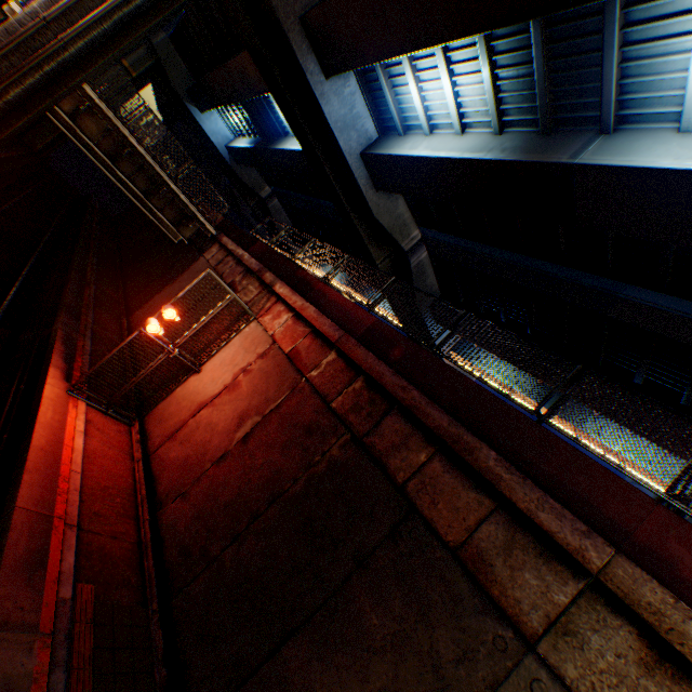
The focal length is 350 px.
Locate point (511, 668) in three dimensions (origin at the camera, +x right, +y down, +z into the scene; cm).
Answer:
(192, 374, 401)

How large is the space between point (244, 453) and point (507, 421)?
5522mm

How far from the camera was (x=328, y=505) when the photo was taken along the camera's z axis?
6117 millimetres

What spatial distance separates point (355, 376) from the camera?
760 cm

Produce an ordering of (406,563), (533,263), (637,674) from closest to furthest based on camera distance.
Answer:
(637,674) < (406,563) < (533,263)

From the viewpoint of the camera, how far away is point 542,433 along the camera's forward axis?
5359 millimetres

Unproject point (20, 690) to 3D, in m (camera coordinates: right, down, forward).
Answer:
(-3.92, 4.14, 4.16)

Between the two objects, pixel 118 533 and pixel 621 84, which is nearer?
pixel 118 533

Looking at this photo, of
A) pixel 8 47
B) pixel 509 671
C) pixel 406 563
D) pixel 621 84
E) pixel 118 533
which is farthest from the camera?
pixel 8 47

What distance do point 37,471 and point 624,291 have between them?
785 inches

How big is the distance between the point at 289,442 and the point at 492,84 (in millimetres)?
12190

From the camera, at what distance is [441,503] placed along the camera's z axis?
5238 millimetres

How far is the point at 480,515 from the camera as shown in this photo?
16.1 feet

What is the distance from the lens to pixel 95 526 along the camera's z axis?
6.76m

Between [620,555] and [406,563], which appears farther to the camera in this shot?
[406,563]

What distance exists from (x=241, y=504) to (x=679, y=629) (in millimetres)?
6495

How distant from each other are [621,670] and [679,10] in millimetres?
11436

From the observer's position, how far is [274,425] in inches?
312

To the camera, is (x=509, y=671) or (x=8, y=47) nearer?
(x=509, y=671)

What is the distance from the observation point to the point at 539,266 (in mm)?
17500

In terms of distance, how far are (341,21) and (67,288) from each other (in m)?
14.8

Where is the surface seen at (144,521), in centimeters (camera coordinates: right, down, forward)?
(-455, 397, 781)

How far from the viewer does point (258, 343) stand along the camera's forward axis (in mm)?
10242
